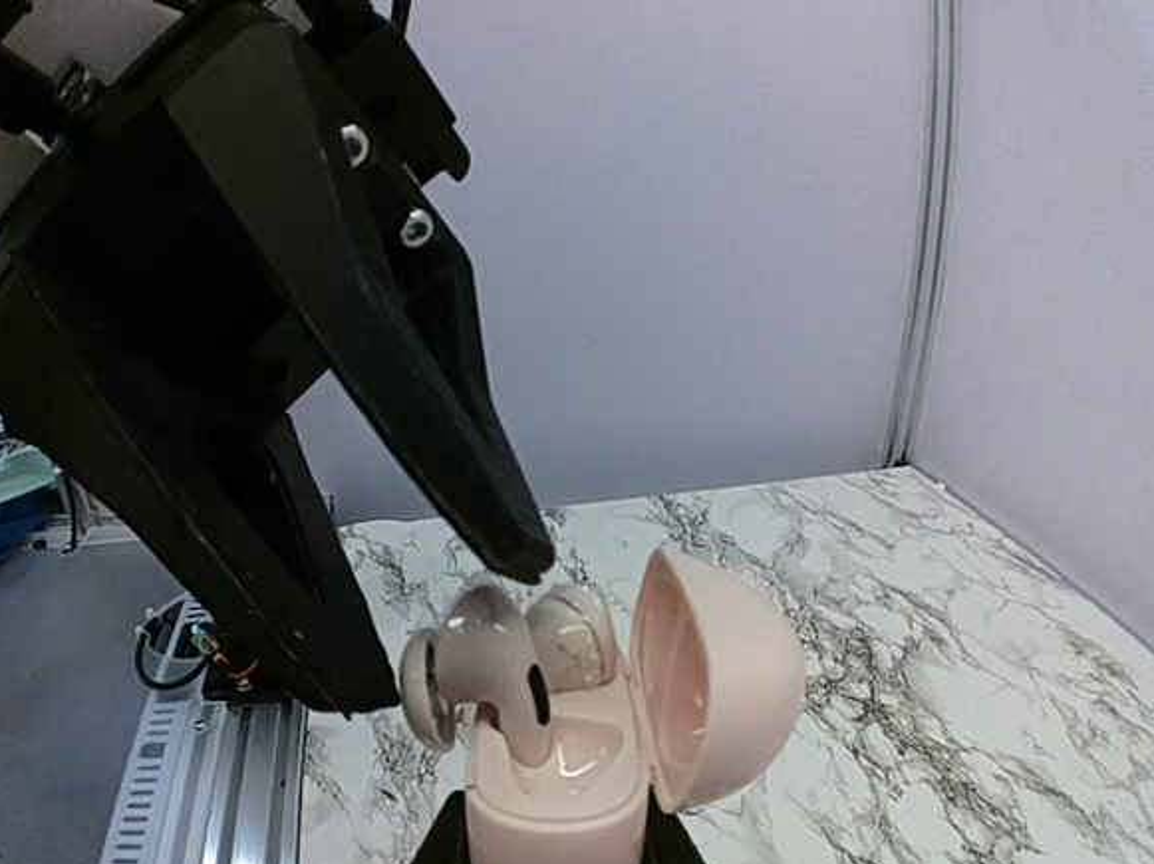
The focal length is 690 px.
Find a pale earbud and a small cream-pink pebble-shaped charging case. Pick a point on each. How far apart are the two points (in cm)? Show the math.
Pale earbud: at (479, 656), depth ≈ 7.6 cm
Small cream-pink pebble-shaped charging case: at (563, 823), depth ≈ 6.1 cm
Difference in the image plane ≈ 1.6 cm
Depth difference = 7.6 − 6.1 = 1.5 cm
Total distance = √(difference in the image plane² + depth difference²) = √(1.6² + 1.5²) = 2.2 cm
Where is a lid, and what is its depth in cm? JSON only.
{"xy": [718, 660], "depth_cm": 6.5}
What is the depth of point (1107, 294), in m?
0.51
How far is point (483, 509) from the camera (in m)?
0.07
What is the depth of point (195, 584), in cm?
7.2
